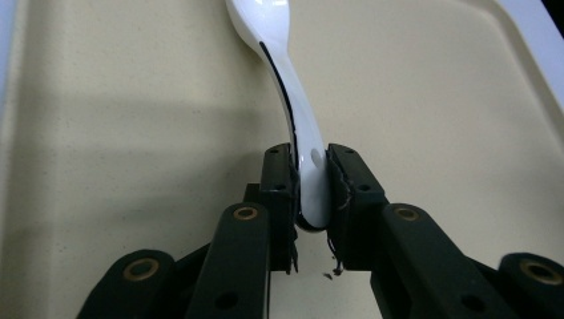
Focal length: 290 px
### Where along the depth axis is the point at column 463, row 35, counting from the camera, in cm? A rough figure will do.
25 centimetres.

### Next: depth of the point at column 269, row 132 minus depth of the point at column 79, row 189. Answer in cm. A rough figure will do.
4 centimetres.

### Find the tray. Give the pixel, then the depth in cm.
column 133, row 133, 10 centimetres

### Farther one, the point at column 459, row 141 or the spoon?
The point at column 459, row 141.

